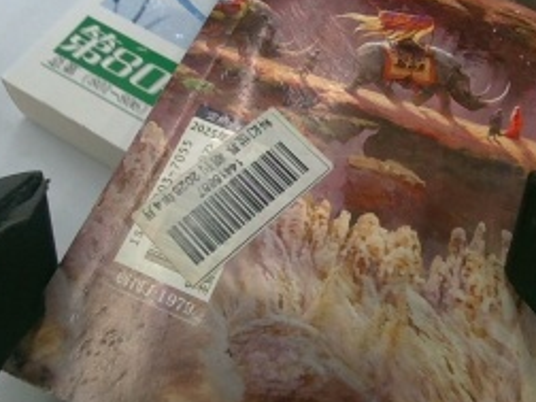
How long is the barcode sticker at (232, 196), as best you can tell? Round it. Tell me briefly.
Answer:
It's 4 centimetres long.
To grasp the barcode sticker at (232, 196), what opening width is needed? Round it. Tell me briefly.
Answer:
Best guess: 2 centimetres.
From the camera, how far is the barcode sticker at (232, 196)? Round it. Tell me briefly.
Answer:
9 centimetres, roughly.
